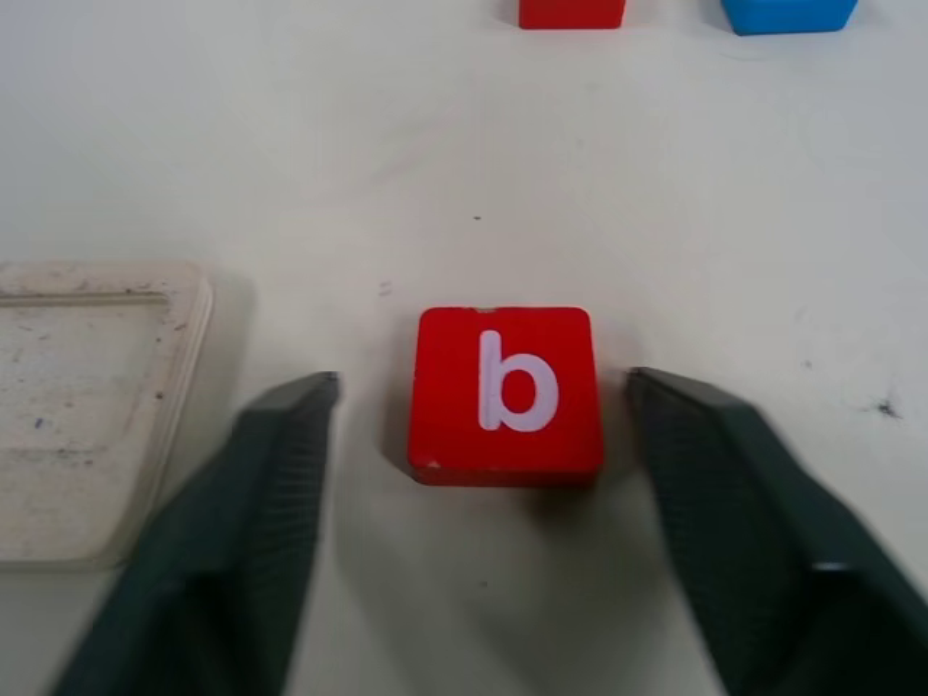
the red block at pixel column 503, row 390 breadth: 3.1 centimeters
